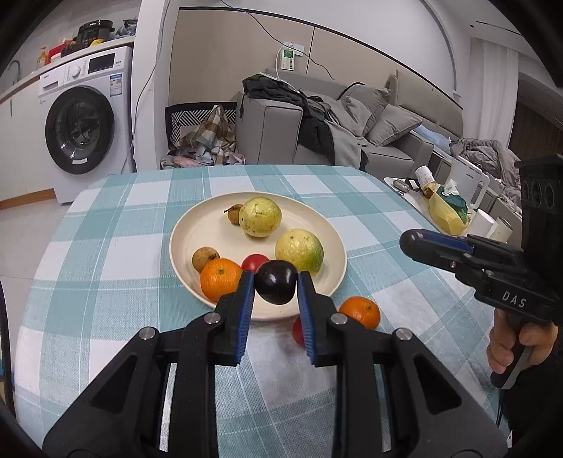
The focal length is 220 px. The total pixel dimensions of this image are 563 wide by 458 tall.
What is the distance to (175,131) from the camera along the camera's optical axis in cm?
135.1

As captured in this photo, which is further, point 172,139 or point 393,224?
point 172,139

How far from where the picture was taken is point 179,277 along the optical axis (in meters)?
0.174

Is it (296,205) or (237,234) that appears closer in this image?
(237,234)

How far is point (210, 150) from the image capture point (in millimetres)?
1351

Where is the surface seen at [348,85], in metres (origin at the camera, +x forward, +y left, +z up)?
(1.454, -0.604, 1.108)

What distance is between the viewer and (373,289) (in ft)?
0.752

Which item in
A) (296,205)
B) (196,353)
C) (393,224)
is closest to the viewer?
(196,353)

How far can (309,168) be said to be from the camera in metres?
0.490

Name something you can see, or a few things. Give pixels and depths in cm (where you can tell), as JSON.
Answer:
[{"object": "washing machine", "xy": [82, 123]}, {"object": "grey sofa", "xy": [384, 160], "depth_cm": 117.4}, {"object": "plate", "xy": [190, 225], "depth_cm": 25.1}, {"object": "small brown fruit", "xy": [233, 213], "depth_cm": 27.1}, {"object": "dark plum", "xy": [275, 286], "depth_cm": 11.2}, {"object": "tablecloth", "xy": [105, 267], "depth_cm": 18.9}]

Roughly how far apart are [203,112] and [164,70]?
454 millimetres

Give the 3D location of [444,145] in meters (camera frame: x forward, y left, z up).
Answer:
(1.511, -1.628, 0.725)

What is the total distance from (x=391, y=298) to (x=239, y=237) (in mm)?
202

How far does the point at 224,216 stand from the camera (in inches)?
11.32

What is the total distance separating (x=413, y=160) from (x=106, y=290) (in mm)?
1705

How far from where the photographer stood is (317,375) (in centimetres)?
14.5

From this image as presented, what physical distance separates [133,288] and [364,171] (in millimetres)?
1235

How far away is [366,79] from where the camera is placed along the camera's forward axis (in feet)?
4.893
